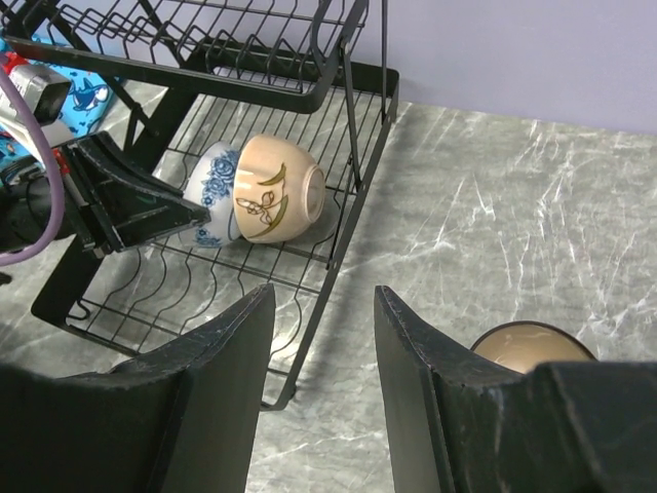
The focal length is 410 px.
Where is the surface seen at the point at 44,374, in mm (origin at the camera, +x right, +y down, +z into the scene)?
(-340, 151, 465)

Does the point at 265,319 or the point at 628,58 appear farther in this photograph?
the point at 628,58

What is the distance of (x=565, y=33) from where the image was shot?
0.41 meters

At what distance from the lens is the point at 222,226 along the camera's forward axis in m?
0.41

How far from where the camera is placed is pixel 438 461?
6.2cm

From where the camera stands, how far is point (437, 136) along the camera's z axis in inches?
20.53

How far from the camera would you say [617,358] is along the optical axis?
0.40 metres

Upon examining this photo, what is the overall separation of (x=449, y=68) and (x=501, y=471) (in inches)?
20.32

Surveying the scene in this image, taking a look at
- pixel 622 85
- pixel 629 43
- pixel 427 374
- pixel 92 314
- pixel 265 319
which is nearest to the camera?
pixel 427 374

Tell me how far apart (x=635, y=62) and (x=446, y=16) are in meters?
0.20

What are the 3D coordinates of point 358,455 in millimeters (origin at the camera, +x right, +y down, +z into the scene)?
(22, 207, 394)

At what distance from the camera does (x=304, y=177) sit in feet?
1.30

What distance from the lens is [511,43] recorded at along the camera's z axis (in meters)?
0.43

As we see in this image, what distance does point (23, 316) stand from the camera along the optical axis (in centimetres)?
49.6

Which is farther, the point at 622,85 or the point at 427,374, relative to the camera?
the point at 622,85

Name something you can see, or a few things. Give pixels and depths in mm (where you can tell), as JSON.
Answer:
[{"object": "tabletop", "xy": [534, 185], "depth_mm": 480}, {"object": "dish rack", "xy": [344, 154]}, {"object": "leaf motif", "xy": [281, 213], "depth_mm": 389}]

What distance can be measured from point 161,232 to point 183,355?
12.50 inches
